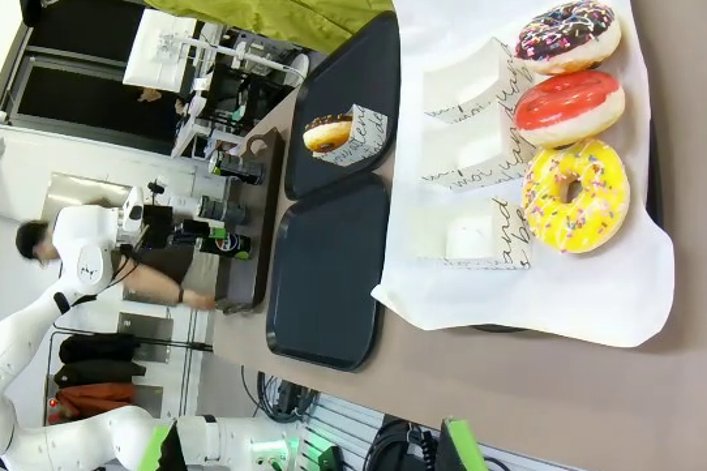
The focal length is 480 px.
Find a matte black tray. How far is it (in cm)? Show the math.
Pixel: (329, 248)
Edge pixels: (317, 363), (336, 183)
Span in the image = sqrt((336 - 317)^2 + (363 - 183)^2) = 181 px
Real span ≈ 26.6 cm
Depth = focal length * real span / span in the image = 480 * 26.6 / 181 = 70.5 cm
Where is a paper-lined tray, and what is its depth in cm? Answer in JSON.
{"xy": [607, 296], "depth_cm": 28.2}
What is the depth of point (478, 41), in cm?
40.9
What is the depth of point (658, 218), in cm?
25.7
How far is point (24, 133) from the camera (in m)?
3.801
